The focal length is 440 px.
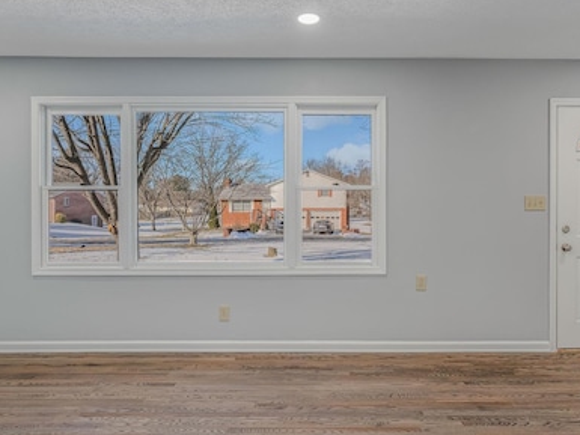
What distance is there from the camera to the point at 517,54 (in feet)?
11.0

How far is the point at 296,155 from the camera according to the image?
3.64m

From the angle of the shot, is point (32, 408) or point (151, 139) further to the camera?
point (151, 139)

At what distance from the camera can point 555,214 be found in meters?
3.51

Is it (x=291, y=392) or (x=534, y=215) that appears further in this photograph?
(x=534, y=215)

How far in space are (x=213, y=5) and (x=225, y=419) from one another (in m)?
2.43

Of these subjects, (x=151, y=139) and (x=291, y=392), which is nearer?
(x=291, y=392)

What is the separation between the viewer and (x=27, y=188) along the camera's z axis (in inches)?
143

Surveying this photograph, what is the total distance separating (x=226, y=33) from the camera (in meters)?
3.03

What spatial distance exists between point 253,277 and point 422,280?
1.40 metres

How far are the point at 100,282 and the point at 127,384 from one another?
38.7 inches

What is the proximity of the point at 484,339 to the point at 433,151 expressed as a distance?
5.29ft

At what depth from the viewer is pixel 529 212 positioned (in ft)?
11.6

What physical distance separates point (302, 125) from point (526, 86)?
1881 millimetres

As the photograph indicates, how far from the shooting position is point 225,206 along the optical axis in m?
3.77

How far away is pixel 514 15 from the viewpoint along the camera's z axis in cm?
265

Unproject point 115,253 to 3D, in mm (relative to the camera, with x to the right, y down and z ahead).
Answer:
(-1480, 304, 3791)

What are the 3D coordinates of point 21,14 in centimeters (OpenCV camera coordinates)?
(-166, -127, 275)

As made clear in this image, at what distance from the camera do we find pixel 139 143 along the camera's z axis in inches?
147

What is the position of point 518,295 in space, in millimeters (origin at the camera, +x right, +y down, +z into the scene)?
(1898, 646, 3554)

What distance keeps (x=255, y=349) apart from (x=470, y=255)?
1.94 metres
